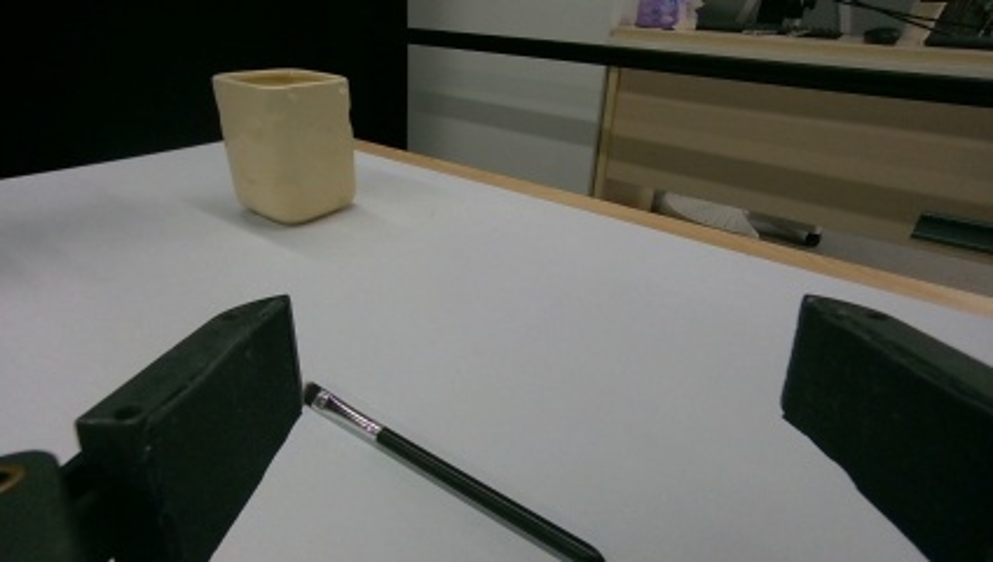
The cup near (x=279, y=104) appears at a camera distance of 36.4 centimeters.
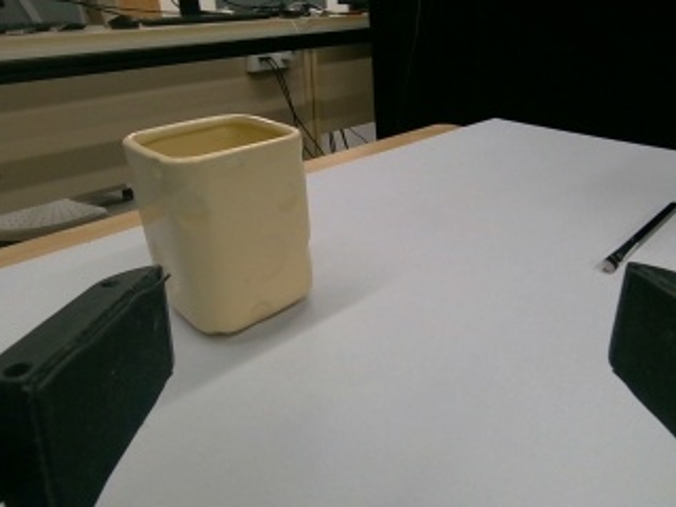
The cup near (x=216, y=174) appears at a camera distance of 22.3 centimeters.
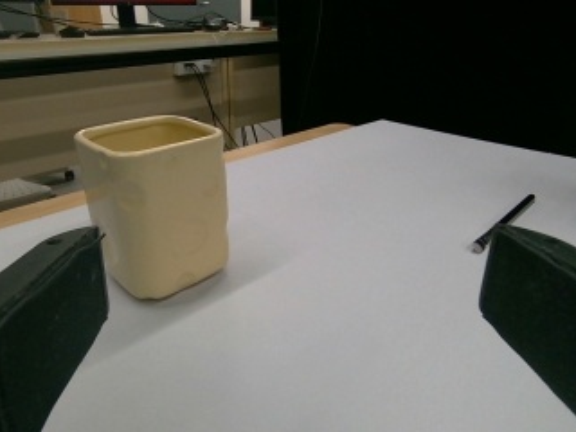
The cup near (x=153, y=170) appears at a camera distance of 23.0 centimeters.
